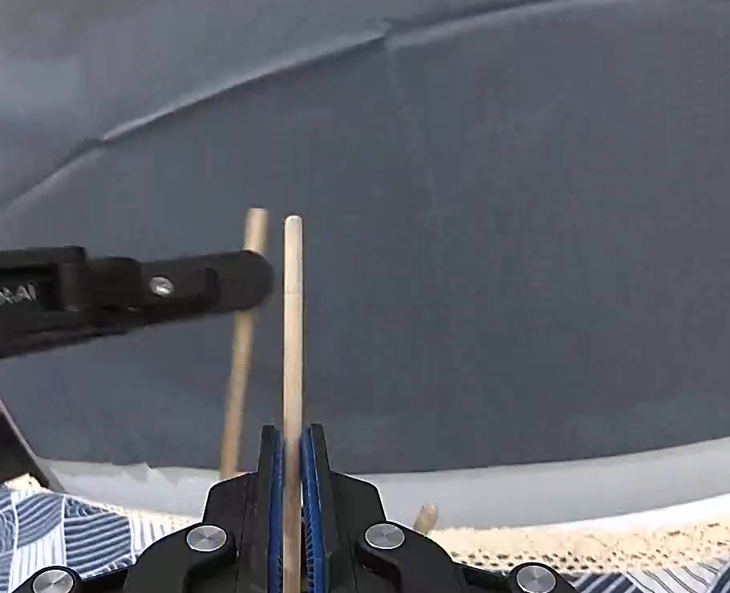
measured depth of pixel (147, 306)	4.9 in
measured depth of pixel (166, 580)	2.4 in
measured depth of pixel (206, 425)	16.2 in
measured depth of pixel (392, 421)	14.2 in
measured depth of pixel (43, 234)	14.0 in
measured depth of pixel (269, 420)	15.3 in
pixel (545, 410) depth estimate	12.8 in
